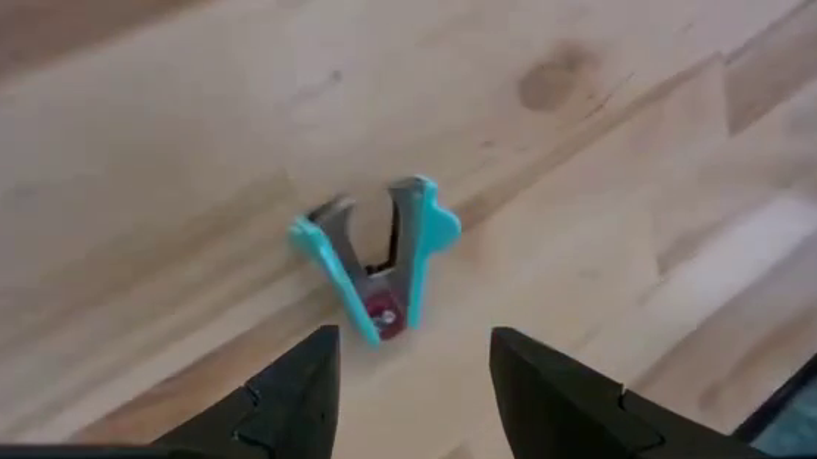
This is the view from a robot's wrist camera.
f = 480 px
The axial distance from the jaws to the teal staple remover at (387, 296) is 6.1 centimeters.
